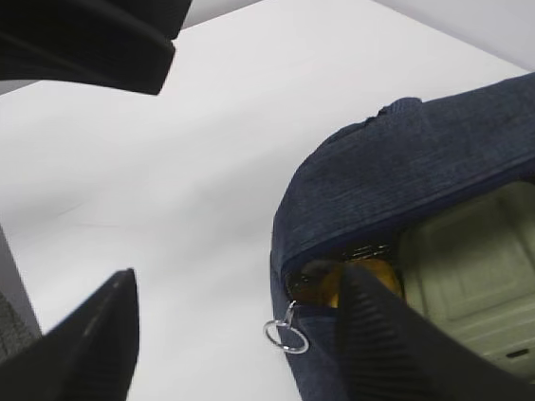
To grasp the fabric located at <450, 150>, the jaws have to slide right.
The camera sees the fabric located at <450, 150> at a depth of 23 centimeters.
